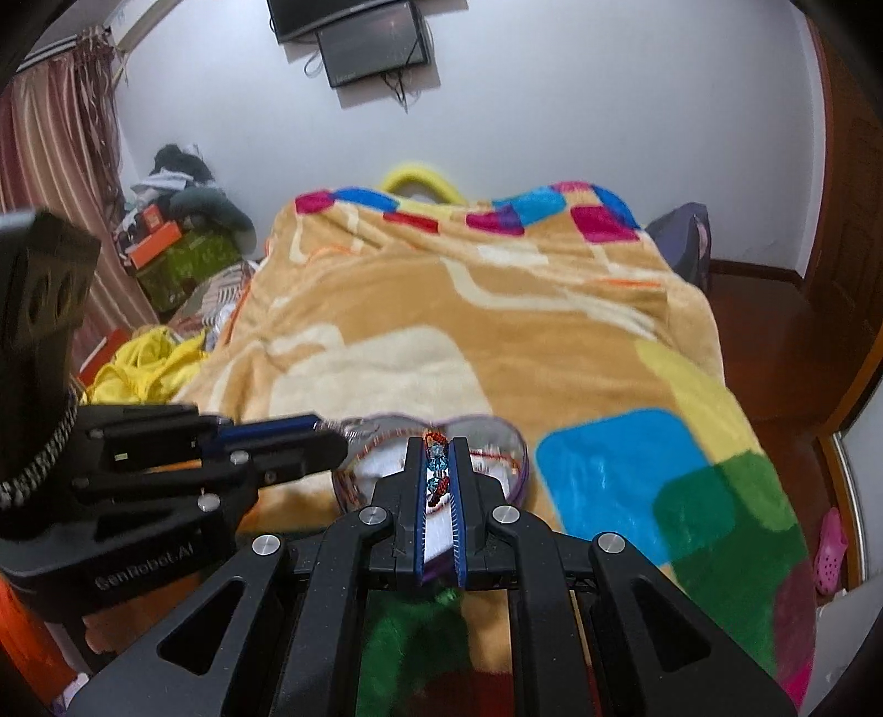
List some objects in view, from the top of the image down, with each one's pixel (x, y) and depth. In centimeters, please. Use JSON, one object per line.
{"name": "orange box", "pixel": [169, 234], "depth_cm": 111.9}
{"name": "green storage box", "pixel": [169, 279], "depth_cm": 125.0}
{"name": "colorful blanket", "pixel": [549, 312], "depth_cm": 28.1}

